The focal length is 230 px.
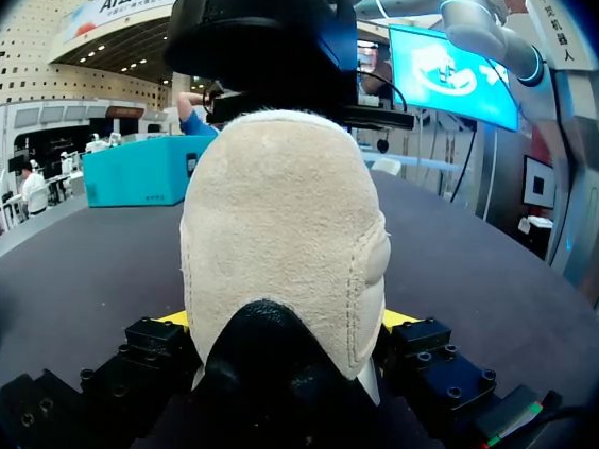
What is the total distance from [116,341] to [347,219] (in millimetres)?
164

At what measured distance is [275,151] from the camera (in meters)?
0.07

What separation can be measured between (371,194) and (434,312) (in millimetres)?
135

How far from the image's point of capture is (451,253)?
0.768 ft

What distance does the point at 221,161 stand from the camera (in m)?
0.07

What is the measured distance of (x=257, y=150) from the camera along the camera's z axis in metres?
0.07

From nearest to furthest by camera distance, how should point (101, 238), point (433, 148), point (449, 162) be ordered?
1. point (101, 238)
2. point (449, 162)
3. point (433, 148)

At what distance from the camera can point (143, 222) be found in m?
0.31

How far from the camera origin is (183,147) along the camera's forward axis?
418 mm

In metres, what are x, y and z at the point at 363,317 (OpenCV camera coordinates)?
(0.022, 0.031, 0.068)

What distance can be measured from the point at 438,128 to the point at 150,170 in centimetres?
426.7

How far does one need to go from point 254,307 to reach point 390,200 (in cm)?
46.2

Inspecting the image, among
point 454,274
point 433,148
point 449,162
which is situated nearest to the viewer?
point 454,274

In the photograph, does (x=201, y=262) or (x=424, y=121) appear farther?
(x=424, y=121)

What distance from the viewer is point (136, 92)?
15.865 feet

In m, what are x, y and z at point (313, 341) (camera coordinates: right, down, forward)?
(0.005, 0.035, 0.061)

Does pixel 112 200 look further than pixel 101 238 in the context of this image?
Yes

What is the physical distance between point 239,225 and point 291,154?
1.04 inches

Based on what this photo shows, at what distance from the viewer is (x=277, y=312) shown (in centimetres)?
6.0

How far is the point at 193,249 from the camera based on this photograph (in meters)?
0.07

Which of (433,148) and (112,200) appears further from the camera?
(433,148)

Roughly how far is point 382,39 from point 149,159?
233.76 inches

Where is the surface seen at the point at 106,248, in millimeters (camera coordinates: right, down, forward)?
(-254, 33, 215)
